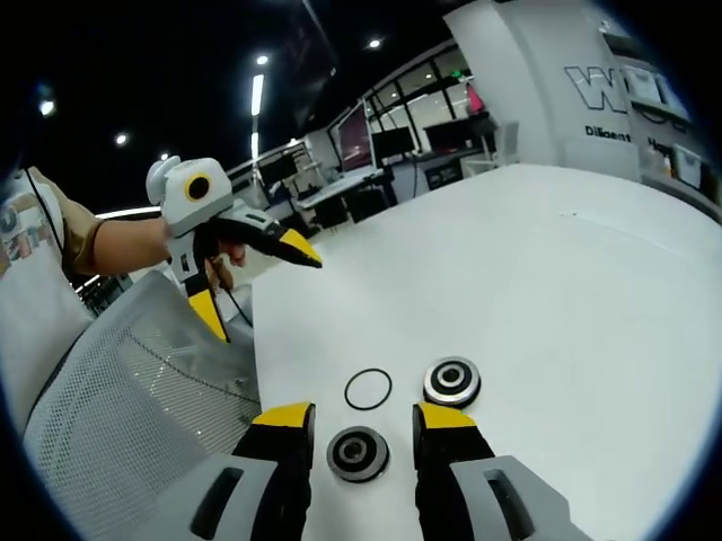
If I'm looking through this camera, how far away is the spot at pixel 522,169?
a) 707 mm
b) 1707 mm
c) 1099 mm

a)

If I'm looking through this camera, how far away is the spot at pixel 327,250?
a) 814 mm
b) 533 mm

b)

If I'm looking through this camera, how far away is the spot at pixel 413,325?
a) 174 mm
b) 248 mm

b)

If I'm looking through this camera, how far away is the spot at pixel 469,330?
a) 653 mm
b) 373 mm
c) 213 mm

c)

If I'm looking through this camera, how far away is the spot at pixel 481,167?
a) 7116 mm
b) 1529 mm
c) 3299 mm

b)

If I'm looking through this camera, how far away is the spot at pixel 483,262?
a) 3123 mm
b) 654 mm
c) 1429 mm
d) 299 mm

d)

